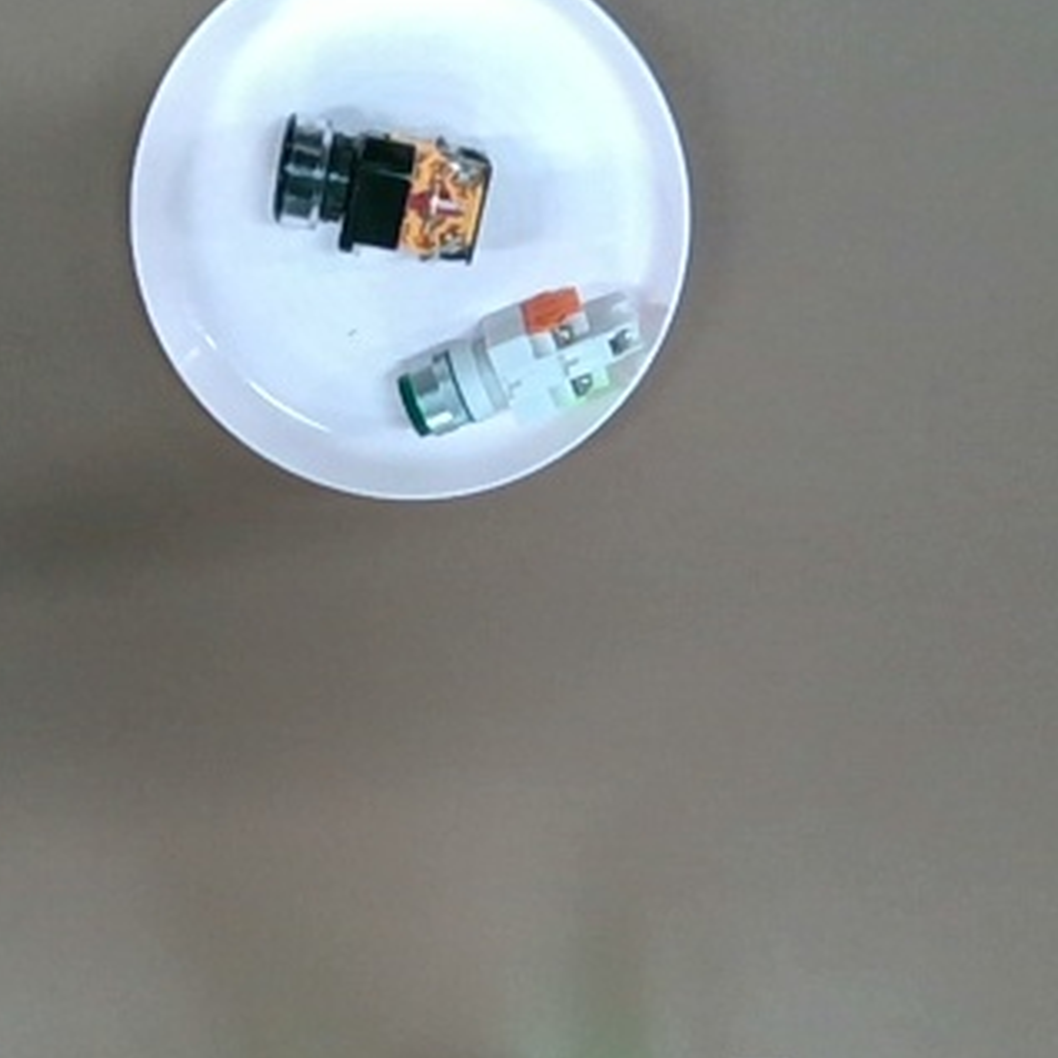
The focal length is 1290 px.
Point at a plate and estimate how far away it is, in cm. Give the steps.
Location: (430, 34)
Edge pixels: (131, 214), (687, 214)
Apparent size = 687 - 131 = 556 px
Physical size ≈ 18.4 cm
Depth = focal length · physical size / apparent size = 1290 · 18.4 / 556 = 42.7 cm
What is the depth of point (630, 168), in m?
0.427
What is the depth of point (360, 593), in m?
0.508
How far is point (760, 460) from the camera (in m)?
0.480
